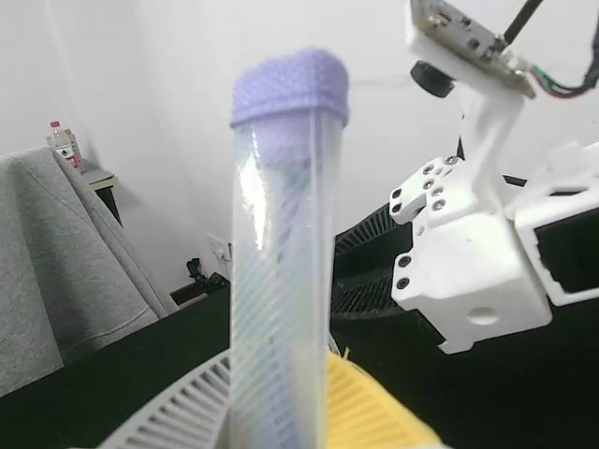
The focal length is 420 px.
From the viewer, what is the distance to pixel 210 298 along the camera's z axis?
1.834 ft

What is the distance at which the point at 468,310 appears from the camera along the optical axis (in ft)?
0.501

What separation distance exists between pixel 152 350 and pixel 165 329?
0.033 meters

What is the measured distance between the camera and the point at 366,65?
0.917m

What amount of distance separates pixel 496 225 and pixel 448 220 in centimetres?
2.0

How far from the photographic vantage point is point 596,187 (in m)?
0.138

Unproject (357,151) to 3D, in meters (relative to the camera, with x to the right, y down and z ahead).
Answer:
(0.168, -0.168, 1.042)

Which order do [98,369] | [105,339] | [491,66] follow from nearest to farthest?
[491,66] < [98,369] < [105,339]

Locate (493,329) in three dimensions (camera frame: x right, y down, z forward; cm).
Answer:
(7.5, 4.0, 15.7)

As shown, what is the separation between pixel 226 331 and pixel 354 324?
315 millimetres

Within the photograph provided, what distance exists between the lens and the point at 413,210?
0.700 ft

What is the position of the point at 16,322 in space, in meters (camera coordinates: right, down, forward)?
(-0.392, 0.147, 0.613)

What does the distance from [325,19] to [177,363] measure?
80.6 centimetres

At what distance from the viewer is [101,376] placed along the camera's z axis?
1.502 ft

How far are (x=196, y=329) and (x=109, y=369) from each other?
10.0 centimetres

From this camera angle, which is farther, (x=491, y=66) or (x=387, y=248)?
(x=387, y=248)

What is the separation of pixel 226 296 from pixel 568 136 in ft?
1.877

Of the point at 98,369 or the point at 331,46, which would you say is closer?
the point at 98,369

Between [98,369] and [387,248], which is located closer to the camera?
[387,248]

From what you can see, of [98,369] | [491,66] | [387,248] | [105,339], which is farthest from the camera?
[105,339]

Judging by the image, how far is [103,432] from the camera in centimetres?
39.2

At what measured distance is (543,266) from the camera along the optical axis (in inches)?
5.59

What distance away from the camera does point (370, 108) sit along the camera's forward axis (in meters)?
0.957
